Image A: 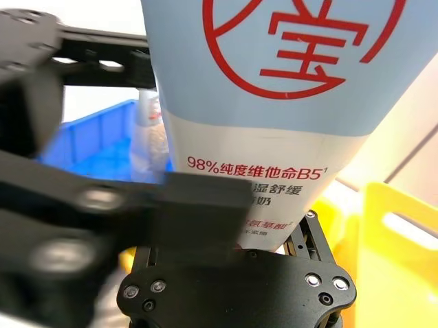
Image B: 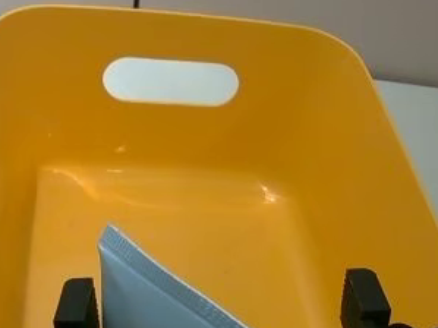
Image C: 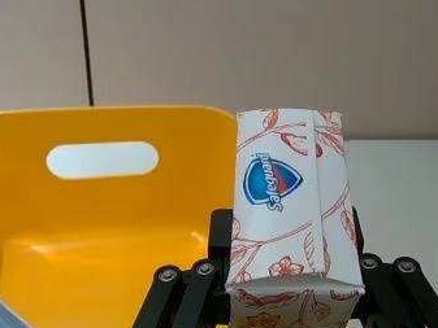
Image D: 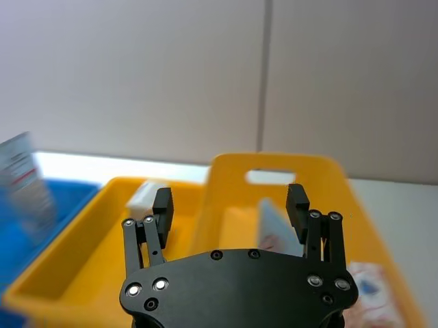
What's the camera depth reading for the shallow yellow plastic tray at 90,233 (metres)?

0.386 m.

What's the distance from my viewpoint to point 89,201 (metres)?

0.402 m.

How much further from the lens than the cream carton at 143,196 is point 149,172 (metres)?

0.266 m.

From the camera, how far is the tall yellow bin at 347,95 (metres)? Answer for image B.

0.332 m.

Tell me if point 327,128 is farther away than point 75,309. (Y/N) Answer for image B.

Y.

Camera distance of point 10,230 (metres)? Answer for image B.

0.298 m.

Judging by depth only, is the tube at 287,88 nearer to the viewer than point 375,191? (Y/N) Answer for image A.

Y.

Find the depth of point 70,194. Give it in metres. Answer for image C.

0.376 m.

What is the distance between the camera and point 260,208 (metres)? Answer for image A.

0.101 m.

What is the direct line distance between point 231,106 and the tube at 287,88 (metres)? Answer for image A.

0.015 m.

